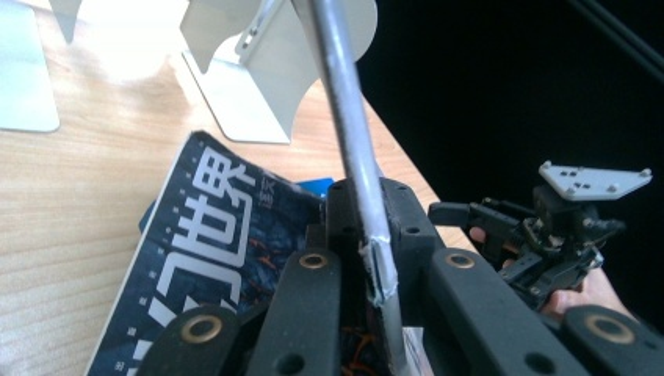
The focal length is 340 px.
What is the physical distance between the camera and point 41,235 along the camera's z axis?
185mm

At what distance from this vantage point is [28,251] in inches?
7.00

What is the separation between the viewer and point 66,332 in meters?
0.168

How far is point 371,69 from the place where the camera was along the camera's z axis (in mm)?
1533

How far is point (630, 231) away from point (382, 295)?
1.213 m

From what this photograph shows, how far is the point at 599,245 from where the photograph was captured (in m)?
0.278

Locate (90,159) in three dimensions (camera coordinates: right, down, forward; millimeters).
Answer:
(-166, -20, 230)

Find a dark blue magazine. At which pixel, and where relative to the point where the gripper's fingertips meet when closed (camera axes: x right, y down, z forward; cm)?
(204, 259), offset (-7.7, 3.0, 6.5)

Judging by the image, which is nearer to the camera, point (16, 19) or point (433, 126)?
point (16, 19)

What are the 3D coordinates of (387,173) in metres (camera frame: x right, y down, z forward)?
(0.083, -0.023, 0.521)

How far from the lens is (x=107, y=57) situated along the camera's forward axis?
0.297m

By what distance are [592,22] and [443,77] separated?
0.466m

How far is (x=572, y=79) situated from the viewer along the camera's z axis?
1001 millimetres

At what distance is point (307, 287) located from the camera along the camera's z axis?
0.066 meters

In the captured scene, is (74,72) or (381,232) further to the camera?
(74,72)

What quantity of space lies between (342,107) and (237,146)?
287 millimetres

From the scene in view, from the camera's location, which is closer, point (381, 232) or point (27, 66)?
point (381, 232)

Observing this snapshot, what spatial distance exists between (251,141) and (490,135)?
104.7cm
